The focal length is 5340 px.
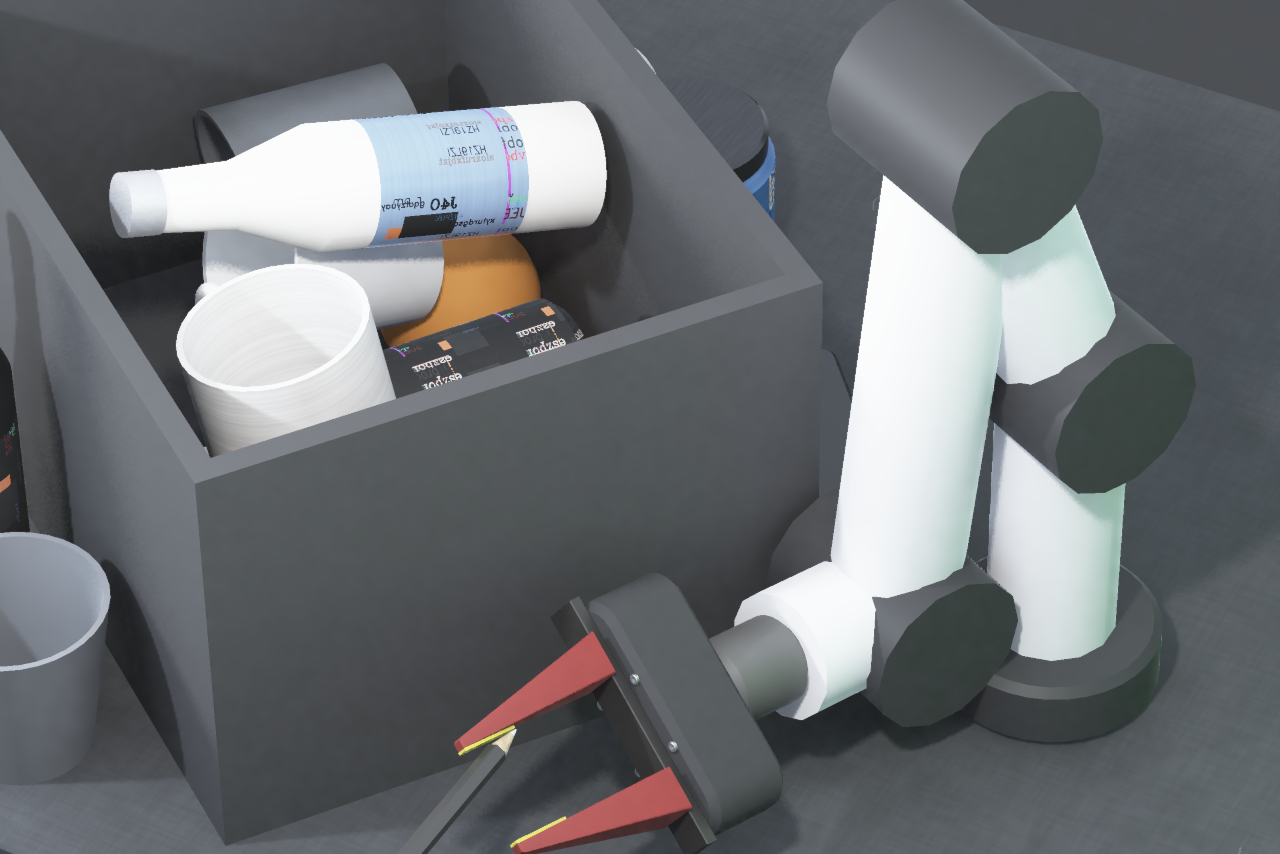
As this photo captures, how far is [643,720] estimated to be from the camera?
233.7 cm

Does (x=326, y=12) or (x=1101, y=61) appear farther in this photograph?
(x=1101, y=61)

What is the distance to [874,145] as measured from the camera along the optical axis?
2224 millimetres

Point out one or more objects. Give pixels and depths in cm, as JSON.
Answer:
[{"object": "bottle", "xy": [385, 181], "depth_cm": 245.9}]

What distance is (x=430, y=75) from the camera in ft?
8.909

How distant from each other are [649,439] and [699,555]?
8.4 centimetres

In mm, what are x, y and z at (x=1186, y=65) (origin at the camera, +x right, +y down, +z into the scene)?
(438, -289, 4276)

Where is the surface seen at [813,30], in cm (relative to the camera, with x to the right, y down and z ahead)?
(9.3, -21.3, 286.7)

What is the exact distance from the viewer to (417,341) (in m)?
2.487

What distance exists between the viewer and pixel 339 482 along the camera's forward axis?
2.306 metres

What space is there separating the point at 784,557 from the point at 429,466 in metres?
0.196

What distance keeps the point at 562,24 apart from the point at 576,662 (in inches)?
14.20

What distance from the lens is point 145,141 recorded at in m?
2.658

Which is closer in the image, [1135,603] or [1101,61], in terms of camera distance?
[1135,603]

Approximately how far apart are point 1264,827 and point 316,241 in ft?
1.671

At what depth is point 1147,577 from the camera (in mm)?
2542

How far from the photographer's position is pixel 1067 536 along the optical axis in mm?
2399

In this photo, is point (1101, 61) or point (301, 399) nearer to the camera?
point (301, 399)
